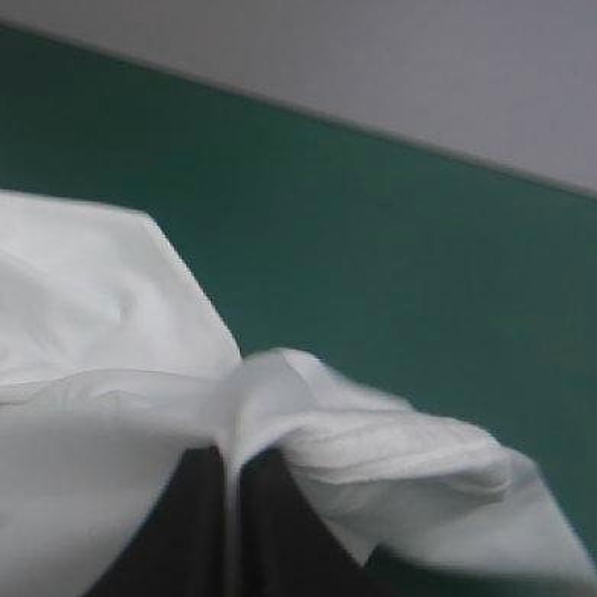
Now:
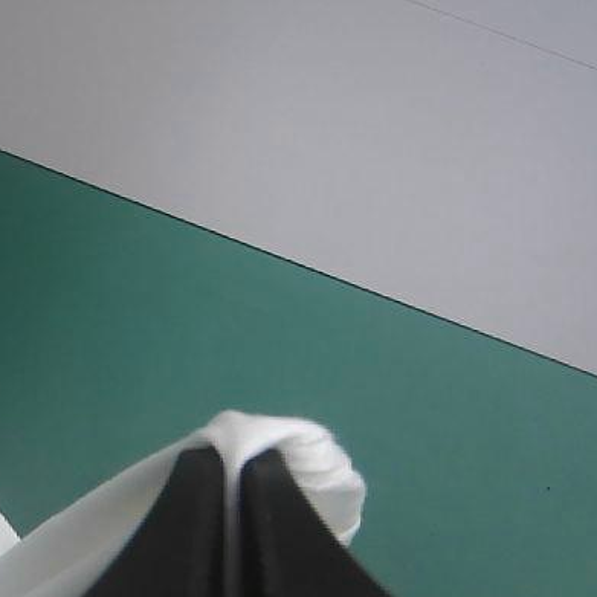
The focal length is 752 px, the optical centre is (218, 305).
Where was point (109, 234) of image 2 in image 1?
[276, 142]
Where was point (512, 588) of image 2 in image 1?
out of view
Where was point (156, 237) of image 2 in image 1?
[330, 141]
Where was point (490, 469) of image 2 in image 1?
out of view
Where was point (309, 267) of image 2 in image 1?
[515, 161]
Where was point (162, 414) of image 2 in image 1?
[350, 335]
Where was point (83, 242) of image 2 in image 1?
[249, 152]
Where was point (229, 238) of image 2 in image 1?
[415, 136]
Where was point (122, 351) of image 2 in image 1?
[300, 268]
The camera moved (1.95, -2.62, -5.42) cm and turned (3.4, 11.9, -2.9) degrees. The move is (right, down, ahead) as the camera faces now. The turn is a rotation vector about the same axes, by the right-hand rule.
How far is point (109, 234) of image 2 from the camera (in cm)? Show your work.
In image 1: (276, 142)
Lens distortion: small
Without the rotation = (276, 142) rotated by (-3.4, -11.9, 2.9) degrees = (126, 187)
Shift in y = 187 − 234 = -47 px
Pixels from centre = 187 − 305 = -118 px
Depth = (focal length × move down − pixels from centre × move ahead) ÷ shift = (752 × (-2.62) − (-118) × (-5.42)) ÷ (-47) = (-1970.24 − 639.56) ÷ (-47) = -2609.8 ÷ (-47) = 55.5 cm
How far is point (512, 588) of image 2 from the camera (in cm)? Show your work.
In image 1: out of view, so can't triangulate
Depth by eye ≈ 46.4 cm
